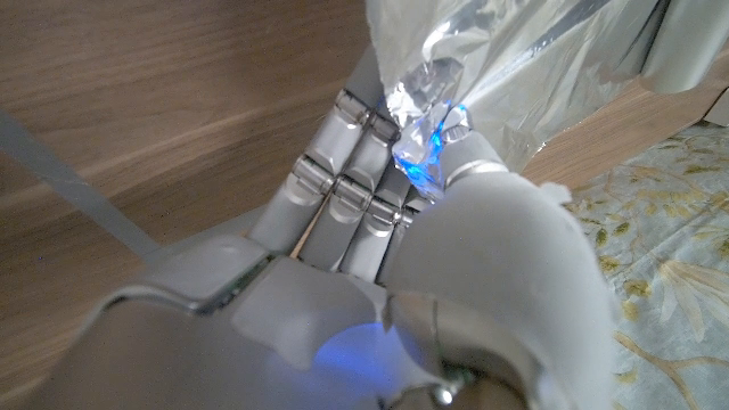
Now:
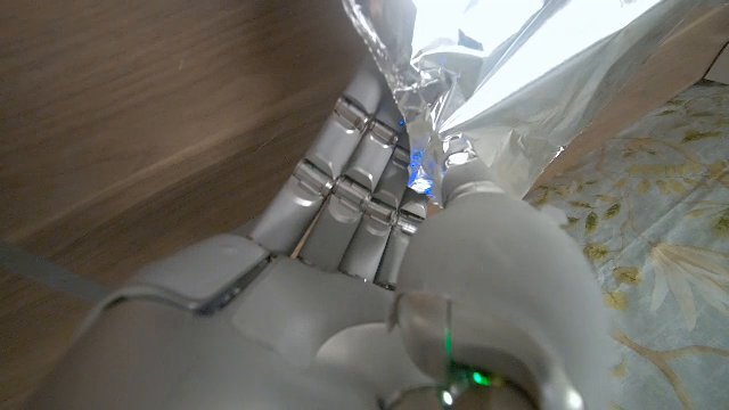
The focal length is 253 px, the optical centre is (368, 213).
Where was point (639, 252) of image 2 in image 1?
[648, 267]
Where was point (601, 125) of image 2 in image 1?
[611, 151]
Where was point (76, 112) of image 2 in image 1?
[170, 54]
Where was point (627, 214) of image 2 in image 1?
[635, 232]
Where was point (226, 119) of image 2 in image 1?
[294, 84]
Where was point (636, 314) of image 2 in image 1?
[646, 325]
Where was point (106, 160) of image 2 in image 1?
[183, 105]
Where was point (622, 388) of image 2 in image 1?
[633, 394]
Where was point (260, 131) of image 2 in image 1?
[320, 101]
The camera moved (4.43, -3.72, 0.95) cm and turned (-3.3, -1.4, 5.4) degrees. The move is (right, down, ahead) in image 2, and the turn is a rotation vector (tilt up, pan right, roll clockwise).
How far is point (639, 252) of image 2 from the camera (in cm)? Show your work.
Same point in image 1: (648, 267)
Lens distortion: small
Corrected for the turn = (648, 267) rotated by (3.3, 1.4, -5.4) degrees = (663, 226)
Parallax in y = 226 - 252 = -26 px
Pixels from centre = 226 - 213 = 13 px
Depth = (focal length * move down - pixels from centre * move ahead) / parallax = (253 * (-3.72) - 13 * 0.95) / (-26) = (-941.16 - 12.35) / (-26) = -953.51 / (-26) = 36.7 cm
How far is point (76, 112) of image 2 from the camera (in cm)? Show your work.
Same point in image 1: (170, 54)
Lens distortion: small, but non-square pixels can throw off triangulation
Depth: about 15.8 cm
